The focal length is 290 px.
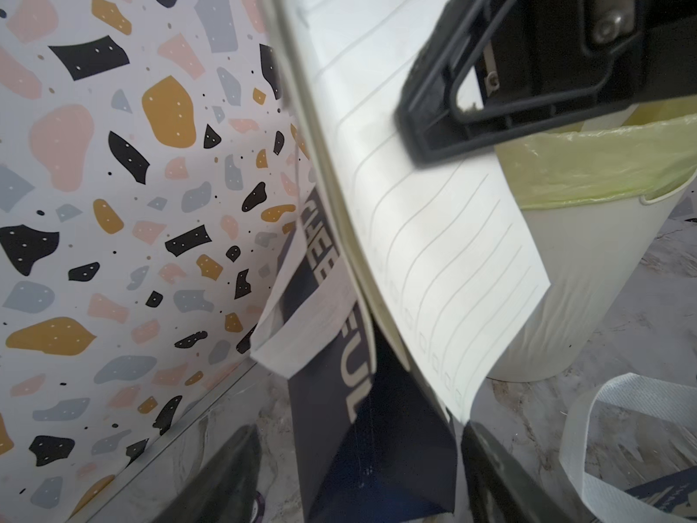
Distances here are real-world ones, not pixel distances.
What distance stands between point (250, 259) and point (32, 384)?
0.821 feet

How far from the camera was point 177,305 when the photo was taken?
379 millimetres

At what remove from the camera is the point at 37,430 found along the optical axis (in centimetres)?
29.1

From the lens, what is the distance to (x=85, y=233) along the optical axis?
11.57 inches

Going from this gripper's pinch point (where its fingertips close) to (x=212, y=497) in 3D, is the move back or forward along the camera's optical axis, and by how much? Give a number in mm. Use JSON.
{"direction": "back", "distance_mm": 26}

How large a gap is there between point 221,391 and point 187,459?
0.292ft

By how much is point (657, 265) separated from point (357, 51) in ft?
2.126

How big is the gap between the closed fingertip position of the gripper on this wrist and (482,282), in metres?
0.067

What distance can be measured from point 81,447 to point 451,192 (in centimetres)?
44.5

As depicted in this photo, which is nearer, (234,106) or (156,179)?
(156,179)

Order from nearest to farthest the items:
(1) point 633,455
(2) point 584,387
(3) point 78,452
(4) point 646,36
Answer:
(4) point 646,36 < (1) point 633,455 < (3) point 78,452 < (2) point 584,387

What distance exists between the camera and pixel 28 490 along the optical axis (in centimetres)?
29.2

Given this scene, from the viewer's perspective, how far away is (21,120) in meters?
0.250

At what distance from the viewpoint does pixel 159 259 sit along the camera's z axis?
1.155ft

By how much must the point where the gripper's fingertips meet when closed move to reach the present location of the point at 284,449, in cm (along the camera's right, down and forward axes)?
(-8.4, 16.6, 26.8)

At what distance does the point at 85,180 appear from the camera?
287mm

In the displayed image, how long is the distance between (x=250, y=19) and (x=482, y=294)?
0.436 metres

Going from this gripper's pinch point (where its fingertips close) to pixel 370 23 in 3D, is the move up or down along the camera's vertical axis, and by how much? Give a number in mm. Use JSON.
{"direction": "up", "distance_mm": 106}

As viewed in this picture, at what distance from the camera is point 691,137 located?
171mm

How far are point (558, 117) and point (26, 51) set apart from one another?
369mm

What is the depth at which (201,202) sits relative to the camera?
37.8 cm

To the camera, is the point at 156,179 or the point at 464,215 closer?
the point at 464,215

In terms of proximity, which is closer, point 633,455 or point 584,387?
point 633,455

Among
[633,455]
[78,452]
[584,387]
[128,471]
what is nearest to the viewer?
[633,455]

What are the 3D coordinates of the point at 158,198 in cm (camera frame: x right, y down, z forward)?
(-20.9, -6.5, 33.9)

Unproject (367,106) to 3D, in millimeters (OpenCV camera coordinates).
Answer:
(5, -36, 73)

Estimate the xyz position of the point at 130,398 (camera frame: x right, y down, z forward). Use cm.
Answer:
(-25.6, 15.2, 35.4)
